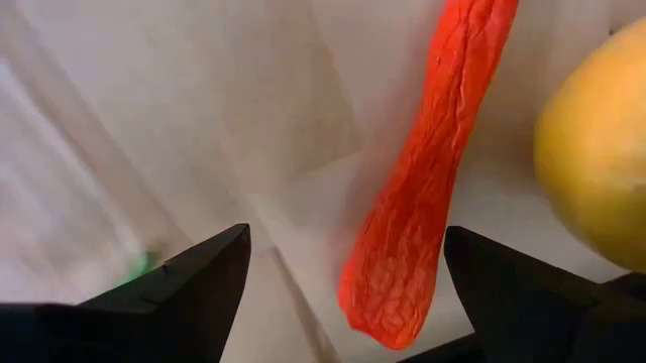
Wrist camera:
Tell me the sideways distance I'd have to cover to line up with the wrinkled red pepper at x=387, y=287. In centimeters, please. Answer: Probably 1.2cm to the right.
